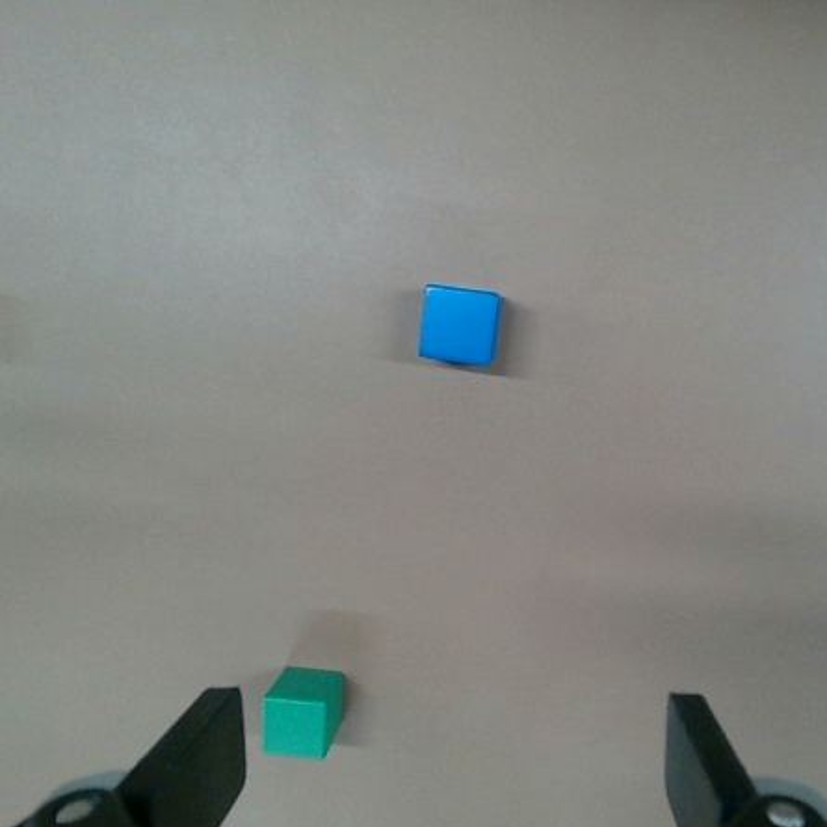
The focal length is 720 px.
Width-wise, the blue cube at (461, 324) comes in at 5.4 cm.
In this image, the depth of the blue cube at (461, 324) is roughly 48.9 cm.
